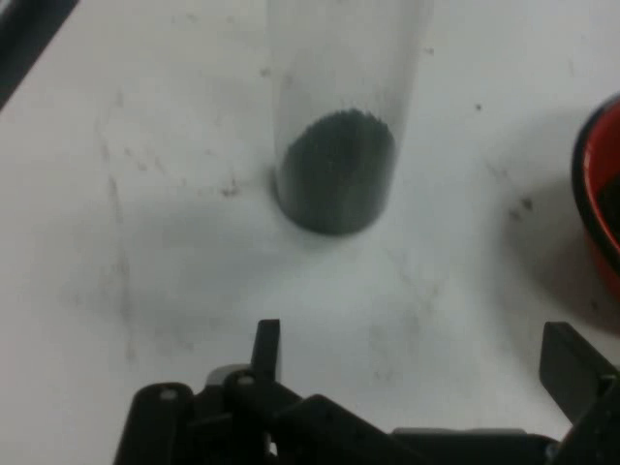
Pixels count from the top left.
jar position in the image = (336, 126)
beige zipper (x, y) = not in this picture
